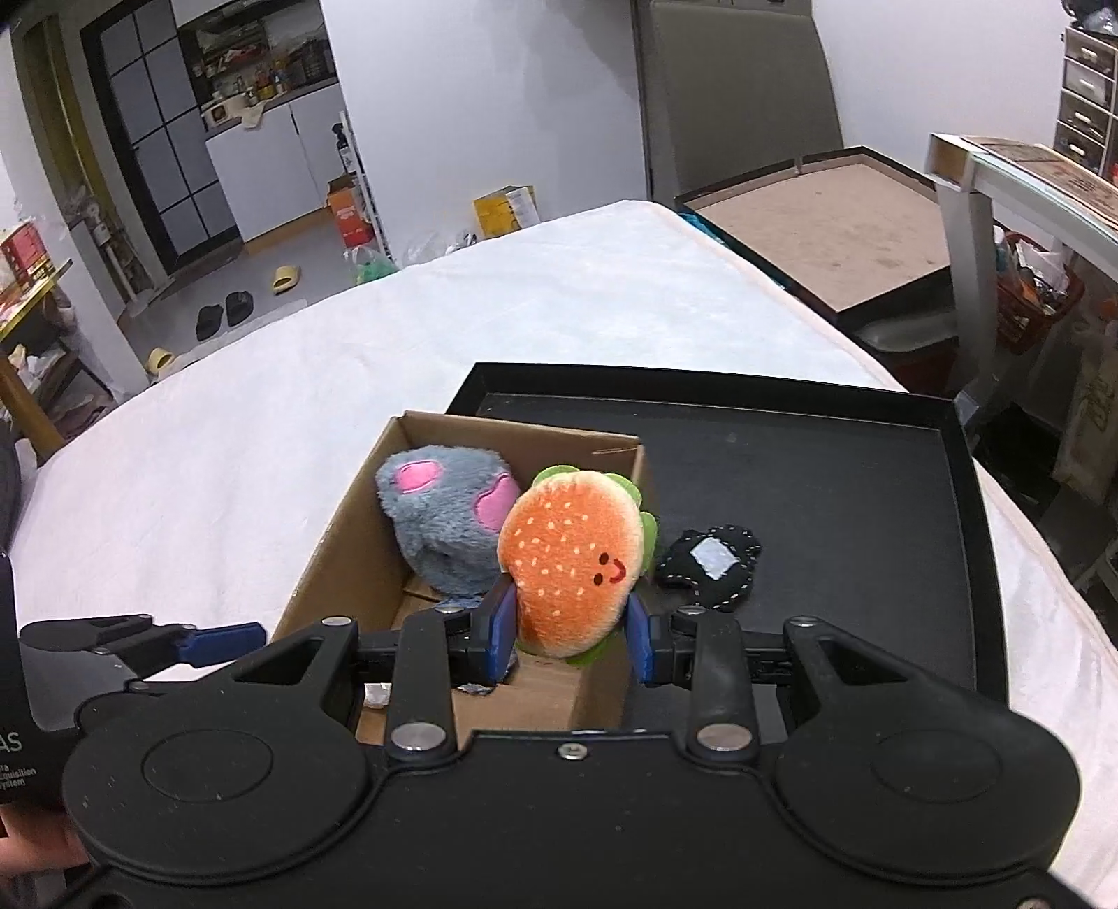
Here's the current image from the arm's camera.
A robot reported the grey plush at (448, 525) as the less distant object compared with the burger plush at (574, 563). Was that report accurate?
No
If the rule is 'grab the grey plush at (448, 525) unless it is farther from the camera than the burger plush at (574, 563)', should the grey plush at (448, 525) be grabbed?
No
